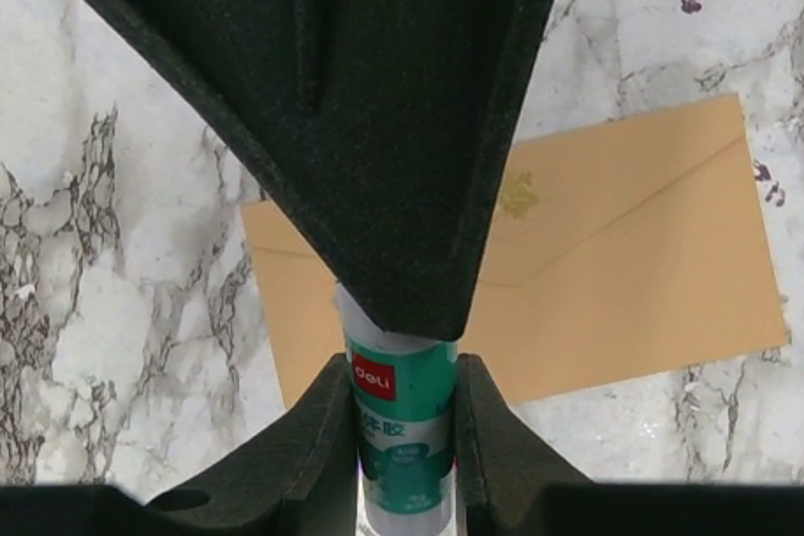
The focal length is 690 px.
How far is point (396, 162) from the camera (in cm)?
8.3
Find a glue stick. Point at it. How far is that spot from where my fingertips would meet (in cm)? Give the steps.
Where the fingertips would meet: at (410, 370), depth ~ 14.9 cm
Glue stick: at (403, 375), depth ~ 11.5 cm
Forward = object depth - fingertip depth = 11.5 - 14.9 = -3.4 cm
Right of the fingertips ~ 0.0 cm
Down from the fingertips ~ -0.3 cm
Total distance = sqrt(forward**2 + right**2 + down**2) = sqrt((-3.4)**2 + 0.0**2 + (-0.3)**2) = 3.4 cm
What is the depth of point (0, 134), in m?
0.310
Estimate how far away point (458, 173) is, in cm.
8.3
